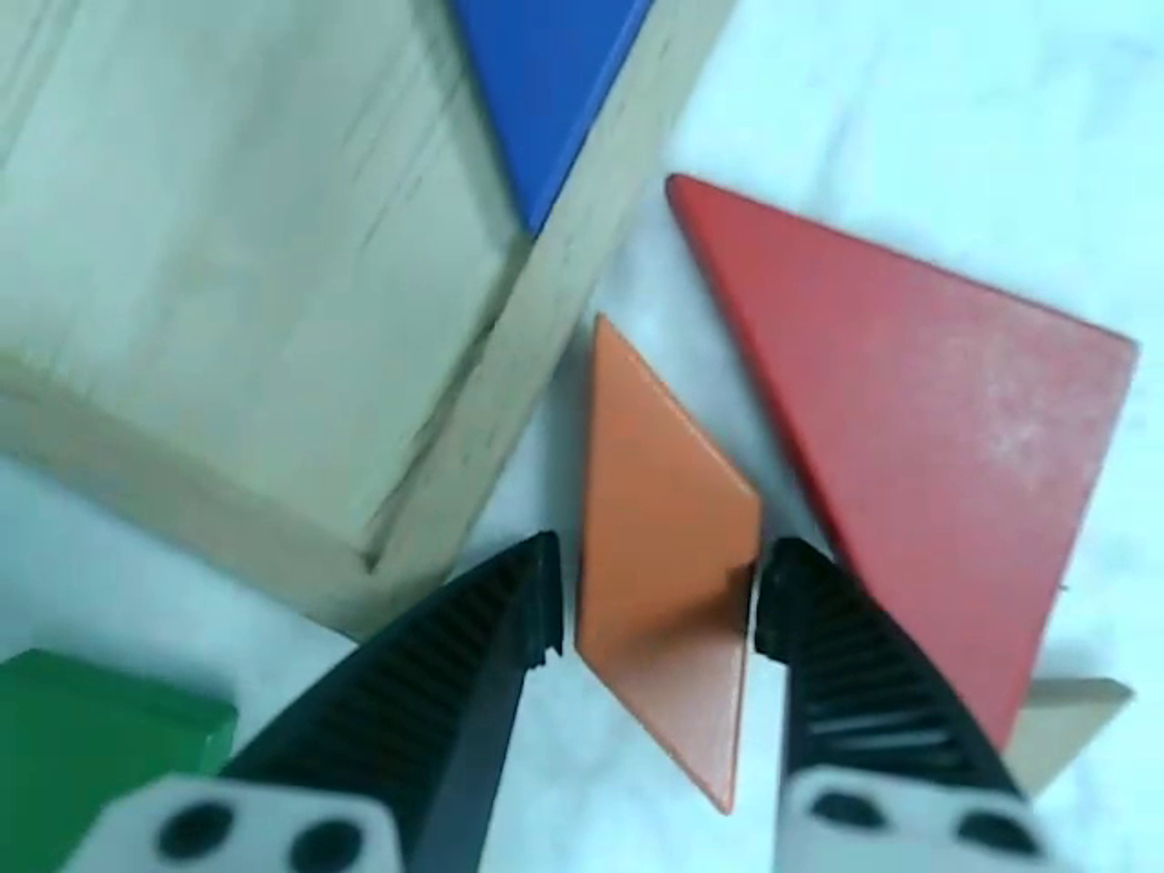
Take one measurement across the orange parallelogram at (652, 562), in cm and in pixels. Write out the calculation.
True size ~ 2.6 cm
Opposite edges: (580, 558), (758, 569)
Apparent size = sqrt((758 - 580)**2 + (569 - 558)**2) = 178 px
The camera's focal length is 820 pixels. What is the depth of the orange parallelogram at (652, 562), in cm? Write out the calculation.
Depth = focal length * true size / apparent size = 820 * 2.6 / 178 = 12.0 cm
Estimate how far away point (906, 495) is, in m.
0.118
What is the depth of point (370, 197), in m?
0.119
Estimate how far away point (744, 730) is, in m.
0.131
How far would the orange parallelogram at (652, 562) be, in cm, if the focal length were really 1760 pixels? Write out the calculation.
Depth = focal length * true size / apparent size = 1760 * 2.6 / 178 = 25.7 cm
